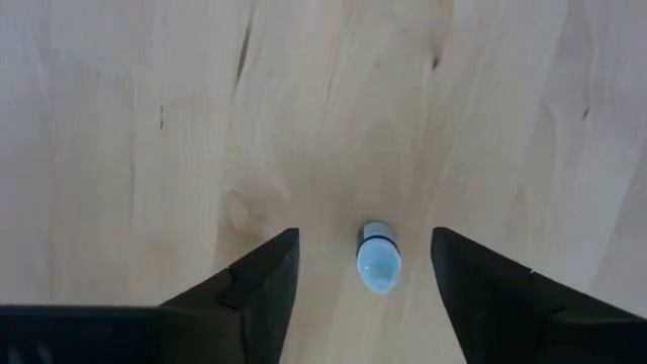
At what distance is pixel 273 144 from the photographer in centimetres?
15.9

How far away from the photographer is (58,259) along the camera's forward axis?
0.178 metres

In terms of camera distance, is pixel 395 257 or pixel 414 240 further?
pixel 414 240

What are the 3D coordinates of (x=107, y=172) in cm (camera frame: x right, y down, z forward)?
(-11.3, -0.7, 16.7)

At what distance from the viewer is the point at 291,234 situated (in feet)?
0.324

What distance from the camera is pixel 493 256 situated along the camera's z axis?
8.2 centimetres

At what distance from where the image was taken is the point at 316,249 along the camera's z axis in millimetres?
166

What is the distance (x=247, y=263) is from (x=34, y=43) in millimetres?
173

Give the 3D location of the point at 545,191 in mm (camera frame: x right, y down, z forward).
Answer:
(104, 3, 154)

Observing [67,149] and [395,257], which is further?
[67,149]

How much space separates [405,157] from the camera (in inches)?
6.11

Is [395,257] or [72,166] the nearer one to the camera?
[395,257]

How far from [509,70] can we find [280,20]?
106 millimetres

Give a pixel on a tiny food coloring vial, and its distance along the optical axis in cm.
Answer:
(377, 257), 12.8 cm

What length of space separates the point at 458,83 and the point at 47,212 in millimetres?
219

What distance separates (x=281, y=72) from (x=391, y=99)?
53 millimetres

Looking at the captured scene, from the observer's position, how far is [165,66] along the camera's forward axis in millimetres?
156

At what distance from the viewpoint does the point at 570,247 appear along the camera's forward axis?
0.516 ft
